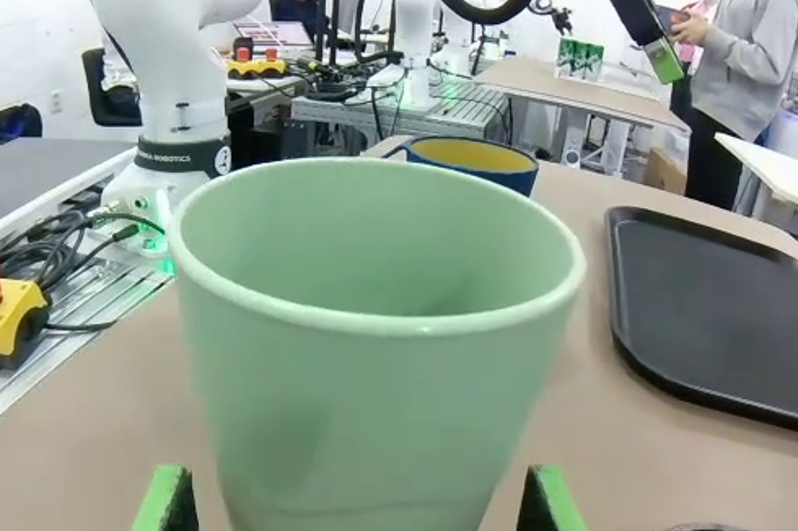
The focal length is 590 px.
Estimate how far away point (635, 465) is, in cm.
28.7
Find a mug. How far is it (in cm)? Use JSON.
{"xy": [350, 391], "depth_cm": 9.2}
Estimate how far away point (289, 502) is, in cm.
11.5
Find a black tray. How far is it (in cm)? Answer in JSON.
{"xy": [727, 323], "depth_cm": 42.0}
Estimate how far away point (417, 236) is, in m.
0.159
